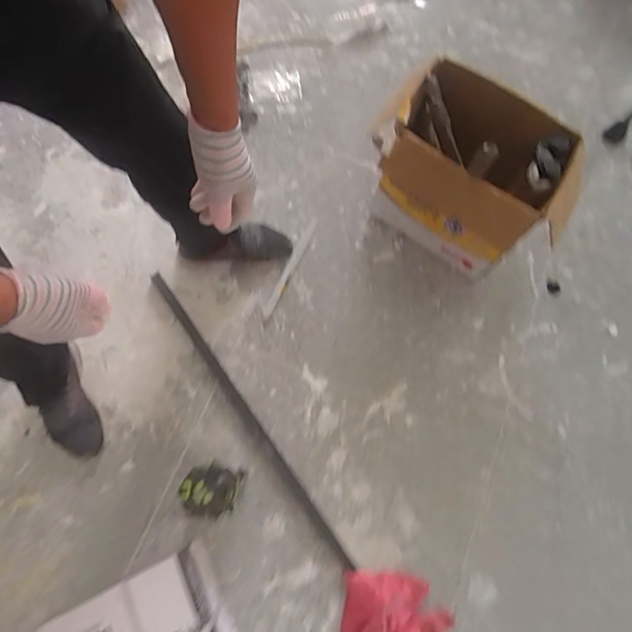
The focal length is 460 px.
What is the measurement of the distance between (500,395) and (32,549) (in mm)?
1098

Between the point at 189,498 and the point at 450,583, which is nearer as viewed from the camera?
the point at 189,498

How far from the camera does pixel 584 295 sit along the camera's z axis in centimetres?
118.2

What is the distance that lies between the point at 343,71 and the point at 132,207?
2.467 feet

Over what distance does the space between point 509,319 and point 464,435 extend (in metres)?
0.313

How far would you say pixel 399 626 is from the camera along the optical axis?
92.4cm

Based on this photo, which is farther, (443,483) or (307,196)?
(307,196)

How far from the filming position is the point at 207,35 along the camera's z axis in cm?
44.0

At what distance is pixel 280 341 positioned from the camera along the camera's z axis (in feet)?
3.685

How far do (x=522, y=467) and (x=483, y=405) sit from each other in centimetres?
15.8

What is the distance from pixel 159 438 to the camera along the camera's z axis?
104.6 centimetres

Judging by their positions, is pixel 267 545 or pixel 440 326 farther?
pixel 440 326

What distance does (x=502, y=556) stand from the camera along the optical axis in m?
1.002

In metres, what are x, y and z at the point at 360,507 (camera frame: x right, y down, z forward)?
(0.097, 0.419, 1.000)

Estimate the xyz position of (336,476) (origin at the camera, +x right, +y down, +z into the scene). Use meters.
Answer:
(0.046, 0.361, 1.028)

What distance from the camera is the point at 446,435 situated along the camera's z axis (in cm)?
104.4

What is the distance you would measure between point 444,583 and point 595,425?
0.509 meters

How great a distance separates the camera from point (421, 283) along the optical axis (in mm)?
1179

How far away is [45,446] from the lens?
102.9 centimetres

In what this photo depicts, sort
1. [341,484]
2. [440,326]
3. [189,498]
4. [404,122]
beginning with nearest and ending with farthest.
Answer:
[189,498] < [404,122] < [341,484] < [440,326]

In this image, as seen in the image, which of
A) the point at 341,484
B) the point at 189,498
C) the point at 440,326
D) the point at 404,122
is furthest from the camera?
the point at 440,326

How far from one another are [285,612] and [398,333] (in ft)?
2.165

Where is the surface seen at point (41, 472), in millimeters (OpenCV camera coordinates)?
(-607, 347, 1013)
